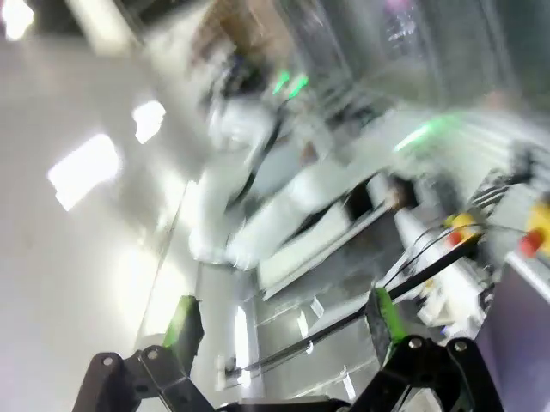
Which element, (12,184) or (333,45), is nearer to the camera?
(333,45)

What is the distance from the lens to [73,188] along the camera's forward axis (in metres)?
2.056

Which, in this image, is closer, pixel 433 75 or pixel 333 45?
pixel 433 75

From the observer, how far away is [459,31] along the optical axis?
7.10 inches

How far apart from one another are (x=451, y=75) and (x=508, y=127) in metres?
0.355

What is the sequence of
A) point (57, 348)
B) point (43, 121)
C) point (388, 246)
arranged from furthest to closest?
point (388, 246) > point (43, 121) > point (57, 348)

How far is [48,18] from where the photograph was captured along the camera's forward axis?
3.201m

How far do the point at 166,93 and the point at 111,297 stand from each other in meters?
3.970

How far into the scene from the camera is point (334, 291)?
3920mm

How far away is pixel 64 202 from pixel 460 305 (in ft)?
7.852

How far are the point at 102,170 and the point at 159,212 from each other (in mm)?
796

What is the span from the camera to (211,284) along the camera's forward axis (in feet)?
11.129

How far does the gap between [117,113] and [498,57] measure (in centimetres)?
377.6

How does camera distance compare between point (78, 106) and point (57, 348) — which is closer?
point (57, 348)

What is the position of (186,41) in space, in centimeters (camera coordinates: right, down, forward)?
(-143.6, -276.1, 439.5)

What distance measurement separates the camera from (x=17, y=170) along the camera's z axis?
1.570 metres

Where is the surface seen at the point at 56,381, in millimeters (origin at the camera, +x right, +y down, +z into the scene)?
(-1175, 910, 1192)

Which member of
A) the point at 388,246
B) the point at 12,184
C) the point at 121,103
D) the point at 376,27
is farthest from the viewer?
the point at 388,246

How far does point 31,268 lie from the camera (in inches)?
55.75

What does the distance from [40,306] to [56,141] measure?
1.383m

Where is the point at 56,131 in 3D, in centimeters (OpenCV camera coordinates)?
(-183.0, -67.0, 209.1)

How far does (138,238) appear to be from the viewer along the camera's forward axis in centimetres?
257.6

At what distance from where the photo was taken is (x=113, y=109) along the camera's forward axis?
10.327ft
